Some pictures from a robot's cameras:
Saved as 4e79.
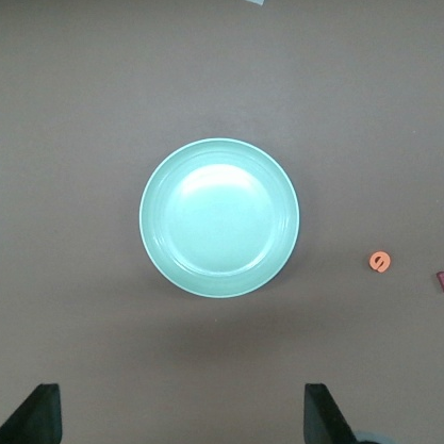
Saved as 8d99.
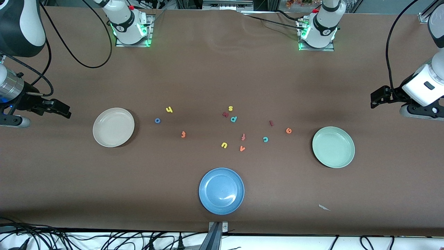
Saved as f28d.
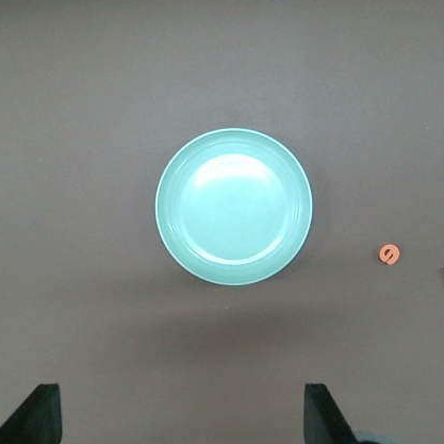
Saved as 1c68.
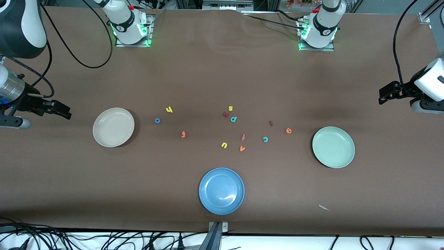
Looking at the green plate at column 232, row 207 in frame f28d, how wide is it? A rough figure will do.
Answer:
~20 centimetres
